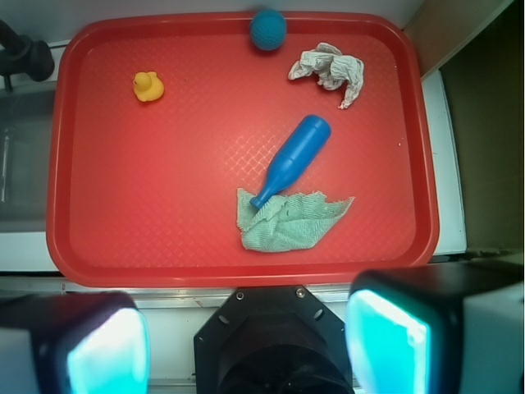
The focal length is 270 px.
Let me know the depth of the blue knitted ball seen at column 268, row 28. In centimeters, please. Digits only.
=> 27.3
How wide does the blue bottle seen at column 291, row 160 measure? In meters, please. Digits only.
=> 0.032
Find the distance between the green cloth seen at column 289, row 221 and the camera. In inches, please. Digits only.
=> 10.3
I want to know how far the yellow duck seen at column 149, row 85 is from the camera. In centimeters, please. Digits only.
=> 28.1
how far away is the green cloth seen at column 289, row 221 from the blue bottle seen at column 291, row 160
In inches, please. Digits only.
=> 2.3
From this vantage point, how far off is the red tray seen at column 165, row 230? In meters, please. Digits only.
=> 0.282
